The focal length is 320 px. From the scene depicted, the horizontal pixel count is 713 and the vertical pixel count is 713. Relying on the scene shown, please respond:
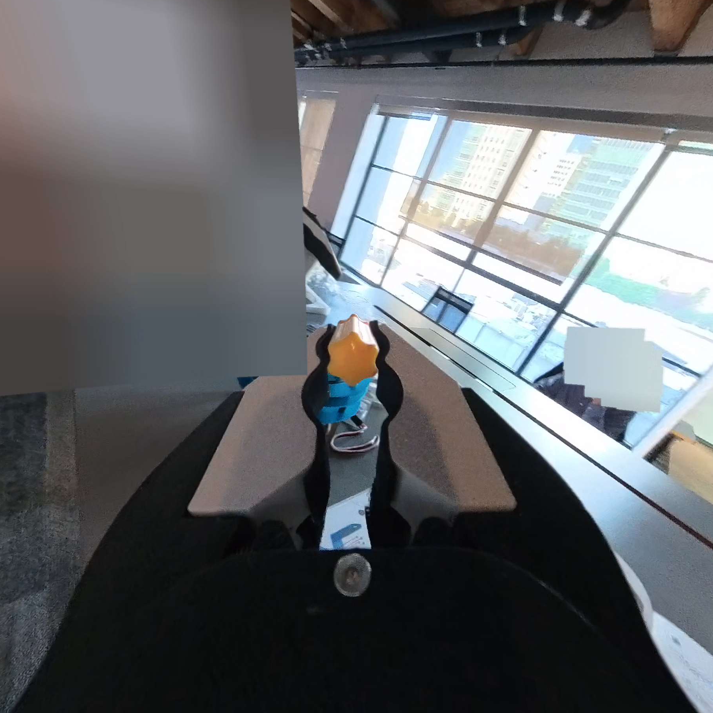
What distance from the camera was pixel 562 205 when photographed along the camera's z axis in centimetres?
320.1

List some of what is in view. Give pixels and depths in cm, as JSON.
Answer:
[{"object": "thin-shafted screwdriver", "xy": [351, 361], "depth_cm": 9.7}]

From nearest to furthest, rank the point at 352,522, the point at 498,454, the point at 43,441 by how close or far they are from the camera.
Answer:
the point at 498,454 → the point at 352,522 → the point at 43,441

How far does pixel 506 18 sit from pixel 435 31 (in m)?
0.742

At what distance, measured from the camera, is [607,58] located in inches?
91.12

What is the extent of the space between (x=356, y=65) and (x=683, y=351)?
17.619 ft

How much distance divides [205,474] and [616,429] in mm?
2322

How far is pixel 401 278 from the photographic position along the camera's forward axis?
4758mm

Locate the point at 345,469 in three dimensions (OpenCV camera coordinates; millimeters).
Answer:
(-10, 101, 286)

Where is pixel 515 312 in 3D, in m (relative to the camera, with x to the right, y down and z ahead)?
(1.815, -0.499, 3.584)

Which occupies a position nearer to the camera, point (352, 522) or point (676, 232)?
point (352, 522)

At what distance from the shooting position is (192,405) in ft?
0.948

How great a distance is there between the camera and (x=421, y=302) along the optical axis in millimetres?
4508

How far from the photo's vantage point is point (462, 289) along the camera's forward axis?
405.3 cm

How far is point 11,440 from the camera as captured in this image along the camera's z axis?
52.05 inches

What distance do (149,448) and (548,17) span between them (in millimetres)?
3609

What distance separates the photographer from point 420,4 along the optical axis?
10.524 ft

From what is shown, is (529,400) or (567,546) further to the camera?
(529,400)
